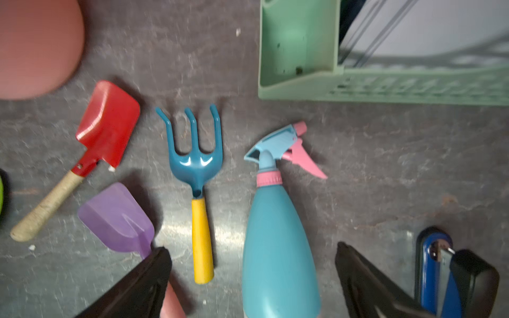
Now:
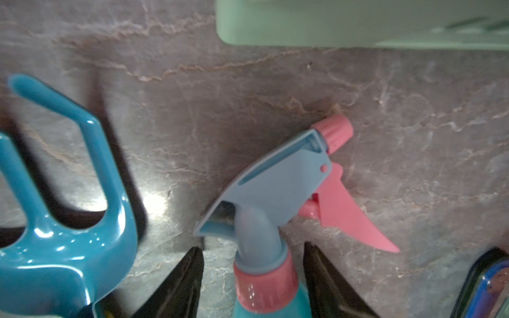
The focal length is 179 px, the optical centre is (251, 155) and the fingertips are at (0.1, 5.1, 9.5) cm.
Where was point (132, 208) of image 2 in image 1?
[222, 151]
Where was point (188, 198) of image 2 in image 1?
[241, 151]
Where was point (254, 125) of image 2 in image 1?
[268, 125]
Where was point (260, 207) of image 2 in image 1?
[268, 151]
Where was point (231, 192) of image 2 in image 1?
[257, 144]
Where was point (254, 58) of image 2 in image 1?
[270, 103]
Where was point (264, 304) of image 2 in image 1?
[265, 184]
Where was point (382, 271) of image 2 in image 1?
[341, 219]
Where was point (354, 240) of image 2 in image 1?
[318, 191]
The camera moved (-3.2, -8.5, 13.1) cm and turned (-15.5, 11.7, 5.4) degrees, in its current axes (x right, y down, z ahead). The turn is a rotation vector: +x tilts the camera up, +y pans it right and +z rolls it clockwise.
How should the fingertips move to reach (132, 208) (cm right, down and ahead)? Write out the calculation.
Match in image 1: (222, 151)
Lens distortion: small
With the camera's turn undone = (222, 151) rotated by (15.5, -11.7, -5.4) degrees = (178, 104)
Shift in y = 104 − 208 = -104 px
Pixels from centre = 104 − 155 = -51 px
Depth = (focal length × move down − pixels from centre × move ahead) / shift = (179 × (-8.5) − (-51) × 13.1) / (-104) = (-1521.5 − (-668.1)) / (-104) = -853.4 / (-104) = 8.2 cm
Right of the camera = (x − centre x) × depth / focal length = (132 − 251) × 8.2 / 179 = -5.5 cm
Down from the camera = (y − centre y) × depth / focal length = (208 − 155) × 8.2 / 179 = 2.4 cm
Offset = (right, down, depth) − fingertips = (-5.5, 2.4, 8.2) − (0.1, 5.1, 9.5) = (-5.6, -2.7, -1.3) cm
Between the fingers? no
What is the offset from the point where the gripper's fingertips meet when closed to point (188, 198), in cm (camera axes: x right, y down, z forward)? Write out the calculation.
Match in image 1: (241, 151)
Lens distortion: small
With the camera's turn undone = (241, 151) rotated by (15.5, -11.7, -5.4) degrees = (199, 103)
Shift in y = 103 − 198 = -95 px
Pixels from centre = 103 − 155 = -52 px
Depth = (focal length × move down − pixels from centre × move ahead) / shift = (179 × (-8.5) − (-52) × 13.1) / (-95) = (-1521.5 − (-681.2)) / (-95) = -840.3 / (-95) = 8.8 cm
Right of the camera = (x − centre x) × depth / focal length = (188 − 251) × 8.8 / 179 = -3.1 cm
Down from the camera = (y − centre y) × depth / focal length = (198 − 155) × 8.8 / 179 = 2.1 cm
Offset = (right, down, depth) − fingertips = (-3.1, 2.1, 8.8) − (0.1, 5.1, 9.5) = (-3.2, -3.0, -0.7) cm
Between the fingers? no
